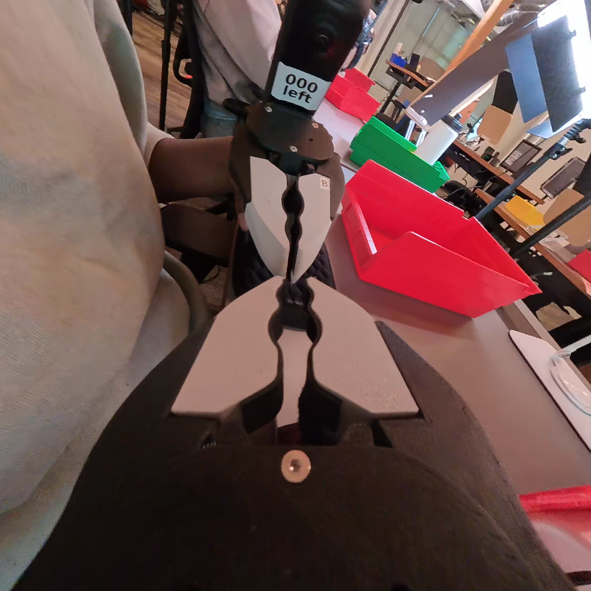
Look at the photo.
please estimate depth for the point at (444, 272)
About 35.0 cm.
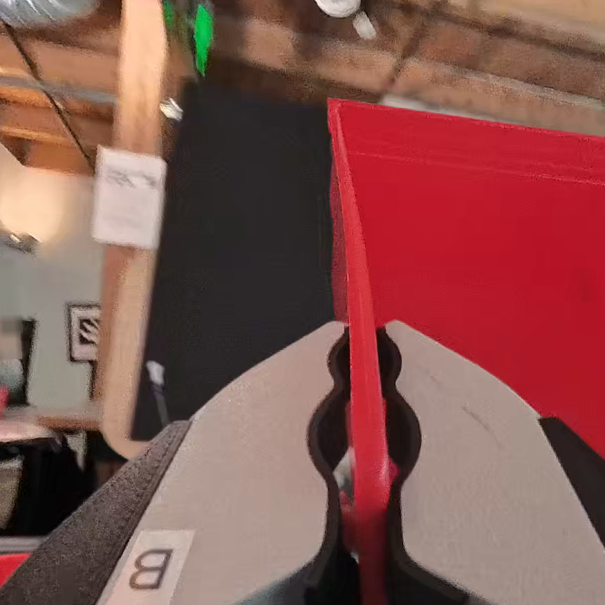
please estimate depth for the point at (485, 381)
About 9.9 cm.
